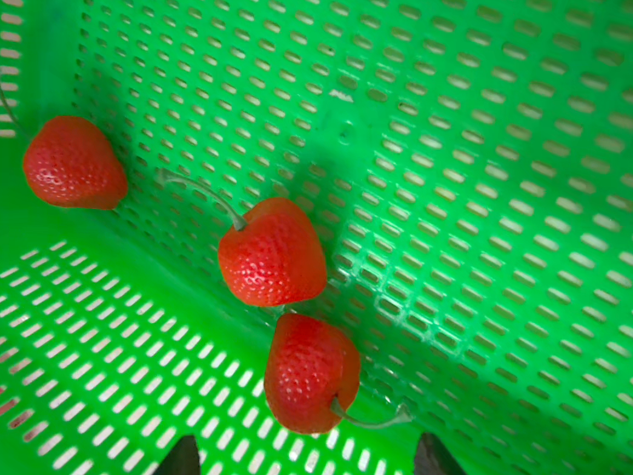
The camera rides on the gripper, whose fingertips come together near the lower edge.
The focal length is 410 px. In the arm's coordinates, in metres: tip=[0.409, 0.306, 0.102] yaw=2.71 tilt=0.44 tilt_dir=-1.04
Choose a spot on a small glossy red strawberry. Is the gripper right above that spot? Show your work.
Small glossy red strawberry: pixel (314, 357)
Going straight down, the gripper lands at: (372, 321)
Gap right in the picture ≈ -0.017 m
Gap up in the picture ≈ -0.008 m
Picture right, in the arm's axes = (cos(yaw), sin(yaw)) = (cos(2.71), sin(2.71)) = (-0.908, 0.418)
Picture up, in the arm's axes = (-sin(yaw), cos(yaw)) = (-0.418, -0.908)
Move = gap right × picture right + gap up × picture up = -0.017 × (-0.908, 0.418) + (-0.008) × (-0.418, -0.908) = (0.019, 0.000) m
Goal = tip + move = (0.409, 0.306) + (0.019, 0.000) = (0.428, 0.306) m
Length of the move = √(0.019² + 0.000²) = 0.019 m
Lined up (within 0.02 m)? 0.019 < 0.02, so yes
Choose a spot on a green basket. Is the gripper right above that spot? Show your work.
Green basket: pixel (580, 168)
Going straight down, the gripper lands at: (372, 321)
Gap right in the picture ≈ 0.065 m
Gap up in the picture ≈ 0.061 m
Picture right, in the arm's axes = (cos(yaw), sin(yaw)) = (cos(2.71), sin(2.71)) = (-0.908, 0.418)
Picture up, in the arm's axes = (-sin(yaw), cos(yaw)) = (-0.418, -0.908)
Move = gap right × picture right + gap up × picture up = 0.065 × (-0.908, 0.418) + 0.061 × (-0.418, -0.908) = (-0.085, -0.028) m
Goal = tip + move = (0.409, 0.306) + (-0.085, -0.028) = (0.324, 0.278) m
Length of the move = √((-0.085)² + (-0.028)²) = 0.089 m
Lined up (within 0.02 m)? 0.089 ≥ 0.02, so no
